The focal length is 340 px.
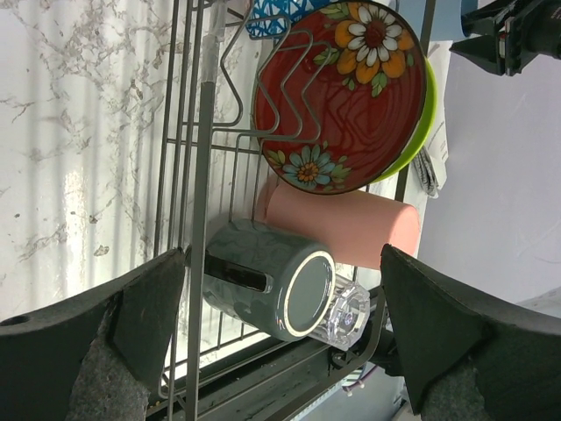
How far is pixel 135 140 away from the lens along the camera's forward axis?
25.8 cm

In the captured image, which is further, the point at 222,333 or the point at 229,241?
the point at 222,333

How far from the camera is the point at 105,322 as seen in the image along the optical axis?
8.4 cm

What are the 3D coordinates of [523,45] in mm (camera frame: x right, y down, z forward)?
(289, -202, 412)

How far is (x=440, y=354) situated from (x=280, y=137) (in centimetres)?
25.6

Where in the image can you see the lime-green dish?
(420,132)

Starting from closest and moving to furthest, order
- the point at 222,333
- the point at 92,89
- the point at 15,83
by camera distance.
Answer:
the point at 15,83 → the point at 92,89 → the point at 222,333

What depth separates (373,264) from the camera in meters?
0.290

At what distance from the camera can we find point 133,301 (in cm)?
10.0

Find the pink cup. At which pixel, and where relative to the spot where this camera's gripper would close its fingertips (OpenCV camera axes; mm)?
(342, 228), offset (50, -4, 146)

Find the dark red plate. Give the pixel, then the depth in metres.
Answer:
(342, 97), 0.291 metres

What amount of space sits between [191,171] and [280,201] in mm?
90

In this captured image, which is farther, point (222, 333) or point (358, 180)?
point (222, 333)

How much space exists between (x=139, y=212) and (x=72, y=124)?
79 mm

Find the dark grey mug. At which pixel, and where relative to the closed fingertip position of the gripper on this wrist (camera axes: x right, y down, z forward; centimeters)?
(264, 281), offset (-1.3, 3.1, 9.6)

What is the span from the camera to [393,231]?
10.80 inches

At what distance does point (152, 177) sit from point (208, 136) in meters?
0.124

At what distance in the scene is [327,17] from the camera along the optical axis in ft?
0.949

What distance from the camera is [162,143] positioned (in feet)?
0.902

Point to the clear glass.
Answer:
[346,307]

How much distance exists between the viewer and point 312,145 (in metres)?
0.309

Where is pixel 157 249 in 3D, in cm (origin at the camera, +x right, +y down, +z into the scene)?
(-10.7, 3.2, 28.7)
